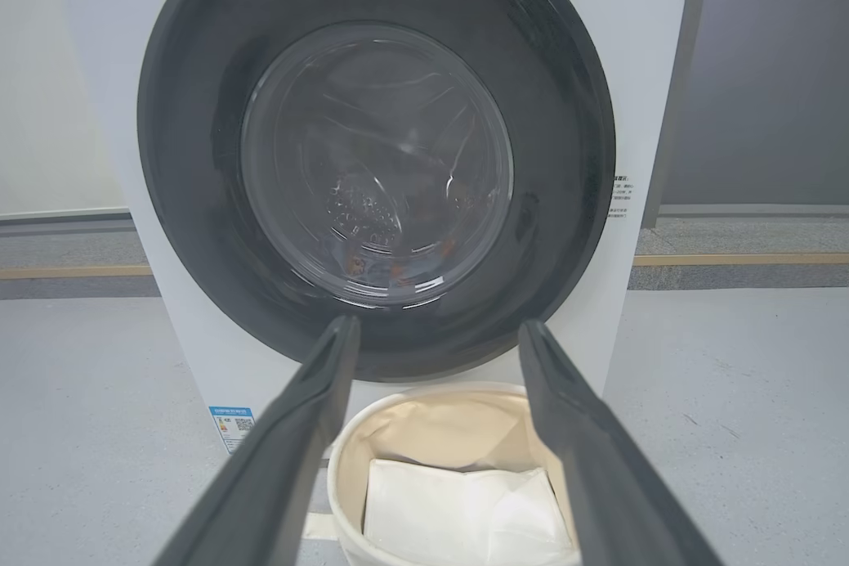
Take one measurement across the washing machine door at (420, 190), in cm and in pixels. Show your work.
Physical size ~ 47.7 cm
Opposite edges: (149, 190), (610, 190)
Size in the image = 610 - 149 = 461 px
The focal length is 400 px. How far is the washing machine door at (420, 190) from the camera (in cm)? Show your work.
Distance = focal length * physical size / size in the image = 400 * 47.7 / 461 = 41.4 cm
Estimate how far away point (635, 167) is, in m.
0.429
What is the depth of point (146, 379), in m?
0.937
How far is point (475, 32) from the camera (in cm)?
35.5
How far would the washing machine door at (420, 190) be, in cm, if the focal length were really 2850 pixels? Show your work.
Distance = focal length * physical size / size in the image = 2850 * 47.7 / 461 = 294.9 cm
